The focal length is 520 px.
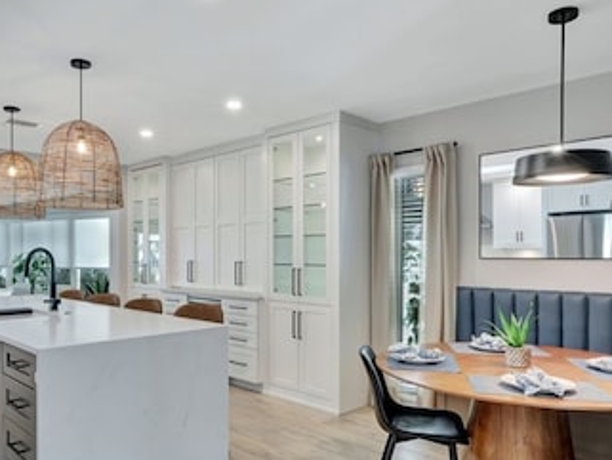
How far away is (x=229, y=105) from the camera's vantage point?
417 centimetres

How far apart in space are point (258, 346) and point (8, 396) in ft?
8.54

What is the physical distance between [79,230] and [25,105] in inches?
168

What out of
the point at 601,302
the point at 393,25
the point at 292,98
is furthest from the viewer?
the point at 292,98

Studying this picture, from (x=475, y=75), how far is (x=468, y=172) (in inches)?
32.2

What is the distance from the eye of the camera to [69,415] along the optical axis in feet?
6.97

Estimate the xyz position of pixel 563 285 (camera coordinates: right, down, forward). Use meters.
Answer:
(1.77, 0.40, 3.66)

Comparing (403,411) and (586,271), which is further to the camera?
(586,271)

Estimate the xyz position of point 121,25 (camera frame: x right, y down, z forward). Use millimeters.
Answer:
(-973, -1053, 2729)

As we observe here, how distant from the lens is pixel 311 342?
4404 mm

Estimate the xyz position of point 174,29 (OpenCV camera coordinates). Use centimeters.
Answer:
(-71, -105, 280)

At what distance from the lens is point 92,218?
7658 mm

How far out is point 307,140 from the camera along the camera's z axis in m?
4.59

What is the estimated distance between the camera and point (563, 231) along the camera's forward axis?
12.0 ft

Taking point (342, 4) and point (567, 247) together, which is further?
point (567, 247)

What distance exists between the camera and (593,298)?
134 inches

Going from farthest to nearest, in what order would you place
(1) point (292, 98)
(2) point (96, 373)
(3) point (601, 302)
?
(1) point (292, 98) > (3) point (601, 302) > (2) point (96, 373)

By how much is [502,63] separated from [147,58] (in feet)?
7.20

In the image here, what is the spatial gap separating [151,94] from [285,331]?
7.47 ft

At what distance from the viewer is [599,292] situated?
138 inches

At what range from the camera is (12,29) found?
2.73 m

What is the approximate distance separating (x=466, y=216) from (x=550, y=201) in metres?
0.62

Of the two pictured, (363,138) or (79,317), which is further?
(363,138)
